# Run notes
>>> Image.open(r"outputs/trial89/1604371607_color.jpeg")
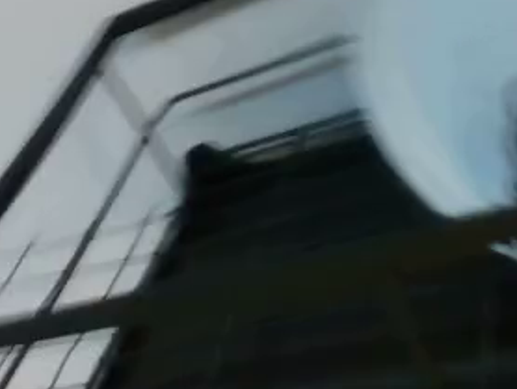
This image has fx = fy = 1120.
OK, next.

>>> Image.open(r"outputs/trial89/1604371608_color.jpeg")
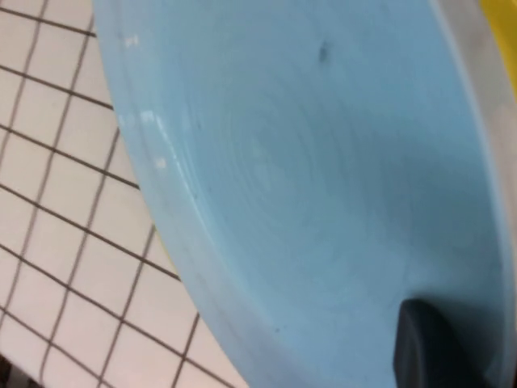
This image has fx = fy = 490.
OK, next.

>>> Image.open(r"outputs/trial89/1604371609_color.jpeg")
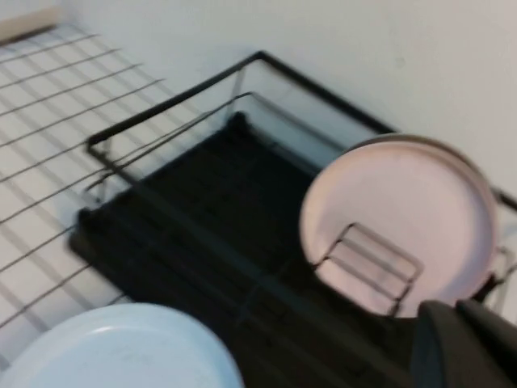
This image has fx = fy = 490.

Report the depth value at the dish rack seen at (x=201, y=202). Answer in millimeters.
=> In this image, the depth of the dish rack seen at (x=201, y=202) is roughly 588mm.
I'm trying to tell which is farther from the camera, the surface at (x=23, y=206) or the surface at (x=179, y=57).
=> When the surface at (x=23, y=206) and the surface at (x=179, y=57) are compared by camera distance, the farther is the surface at (x=179, y=57).
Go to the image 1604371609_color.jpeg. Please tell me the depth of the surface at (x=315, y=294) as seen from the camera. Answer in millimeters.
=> The surface at (x=315, y=294) has a depth from the camera of 532mm.
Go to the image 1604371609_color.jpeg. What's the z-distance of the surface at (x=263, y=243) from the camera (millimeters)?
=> In camera coordinates, the surface at (x=263, y=243) has a depth of 566mm.
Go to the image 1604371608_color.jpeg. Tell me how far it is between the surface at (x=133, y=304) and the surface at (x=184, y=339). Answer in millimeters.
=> The estimated distance from the surface at (x=184, y=339) to the surface at (x=133, y=304) is 44mm.
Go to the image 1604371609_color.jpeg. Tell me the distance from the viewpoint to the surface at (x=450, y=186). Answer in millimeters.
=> The surface at (x=450, y=186) lies at roughly 483mm from the camera.
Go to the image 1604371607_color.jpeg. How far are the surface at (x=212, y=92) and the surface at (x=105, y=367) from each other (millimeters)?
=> As the crow flies, the surface at (x=212, y=92) to the surface at (x=105, y=367) is 202mm.
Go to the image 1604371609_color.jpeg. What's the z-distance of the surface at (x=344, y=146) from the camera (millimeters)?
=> The surface at (x=344, y=146) lies at roughly 668mm from the camera.
